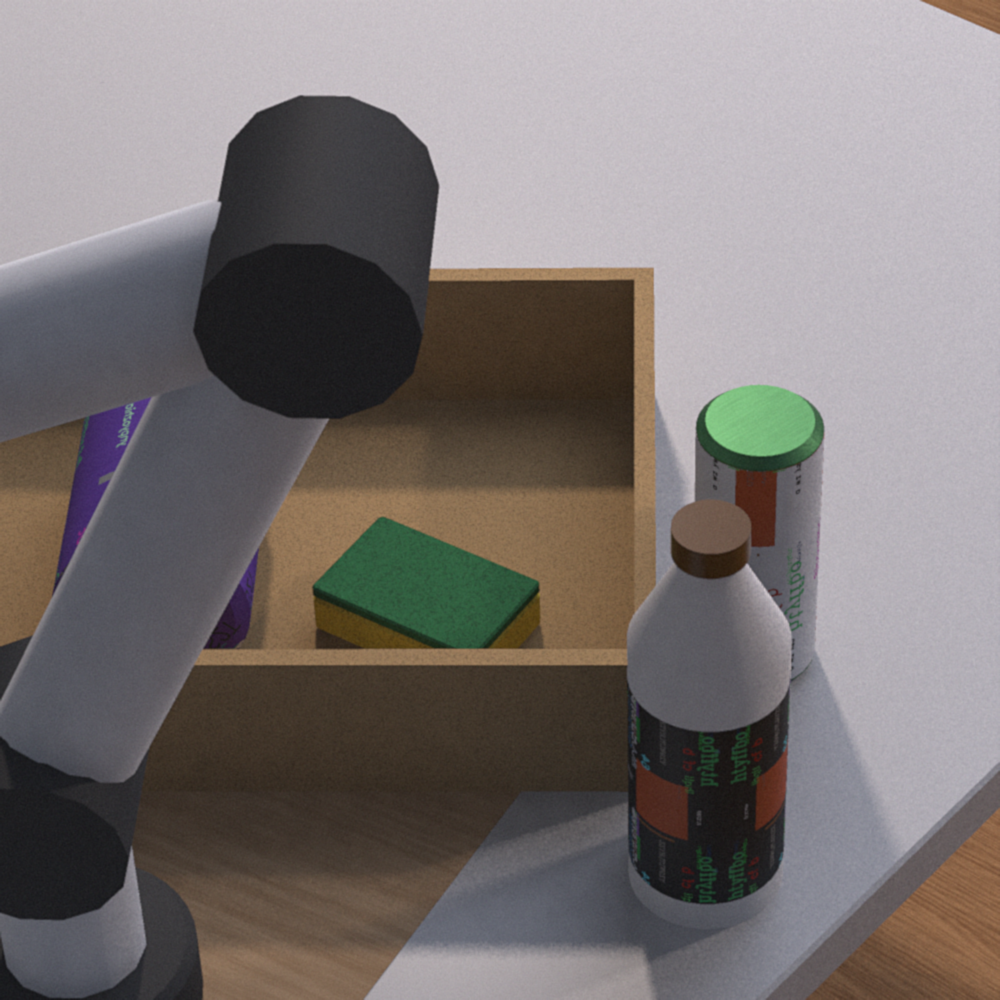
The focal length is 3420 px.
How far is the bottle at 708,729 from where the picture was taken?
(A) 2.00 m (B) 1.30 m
B
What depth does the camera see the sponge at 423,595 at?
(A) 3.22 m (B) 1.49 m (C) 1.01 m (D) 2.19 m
B
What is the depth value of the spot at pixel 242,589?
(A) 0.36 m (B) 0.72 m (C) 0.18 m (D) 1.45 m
D
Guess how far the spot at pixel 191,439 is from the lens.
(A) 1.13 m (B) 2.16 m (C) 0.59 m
A
